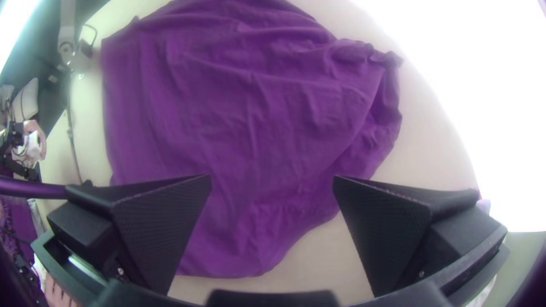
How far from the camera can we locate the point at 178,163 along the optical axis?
25.7 cm

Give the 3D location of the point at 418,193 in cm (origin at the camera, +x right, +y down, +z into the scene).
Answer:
(5.0, 2.2, 5.1)

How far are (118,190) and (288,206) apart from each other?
0.737 ft

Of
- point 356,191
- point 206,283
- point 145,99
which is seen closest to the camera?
point 356,191

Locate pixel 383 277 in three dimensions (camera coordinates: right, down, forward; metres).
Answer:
(0.044, 0.060, 0.053)

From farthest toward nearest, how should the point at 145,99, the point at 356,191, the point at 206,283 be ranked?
the point at 145,99
the point at 206,283
the point at 356,191

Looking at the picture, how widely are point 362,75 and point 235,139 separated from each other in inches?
8.51

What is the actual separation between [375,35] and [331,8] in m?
0.110

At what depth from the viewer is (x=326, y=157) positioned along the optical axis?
0.821 feet

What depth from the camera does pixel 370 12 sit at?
353 millimetres

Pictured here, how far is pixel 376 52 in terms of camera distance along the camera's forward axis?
0.297 meters

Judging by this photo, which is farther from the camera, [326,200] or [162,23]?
[162,23]

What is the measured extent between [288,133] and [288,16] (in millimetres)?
219

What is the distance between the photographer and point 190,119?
0.266 metres

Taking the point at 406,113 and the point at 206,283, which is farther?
the point at 406,113

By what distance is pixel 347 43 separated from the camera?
0.985ft

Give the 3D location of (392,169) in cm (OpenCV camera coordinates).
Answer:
(19.4, 6.4, 27.2)

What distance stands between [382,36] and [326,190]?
33.8 cm

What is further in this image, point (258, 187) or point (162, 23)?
point (162, 23)

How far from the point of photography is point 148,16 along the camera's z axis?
1.101 ft

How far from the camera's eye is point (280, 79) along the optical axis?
27.1cm

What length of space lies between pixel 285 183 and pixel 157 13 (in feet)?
1.446

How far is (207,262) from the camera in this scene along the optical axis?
213 mm
